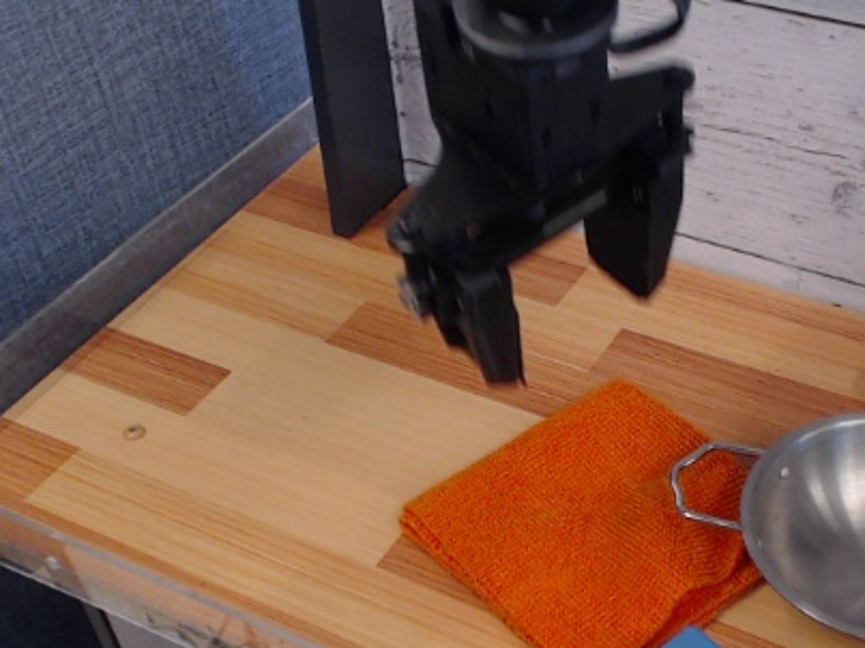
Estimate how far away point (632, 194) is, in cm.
37.9
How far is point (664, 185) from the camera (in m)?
0.371
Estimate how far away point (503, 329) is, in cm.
36.0
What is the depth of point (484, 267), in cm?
34.3
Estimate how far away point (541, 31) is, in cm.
30.5
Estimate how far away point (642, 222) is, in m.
0.383
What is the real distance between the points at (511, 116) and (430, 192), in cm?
3.0
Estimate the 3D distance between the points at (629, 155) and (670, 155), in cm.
1.3
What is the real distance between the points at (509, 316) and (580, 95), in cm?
6.3
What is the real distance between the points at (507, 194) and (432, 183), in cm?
2.1
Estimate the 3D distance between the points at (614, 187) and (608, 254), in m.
0.039
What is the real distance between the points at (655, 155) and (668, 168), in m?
0.005
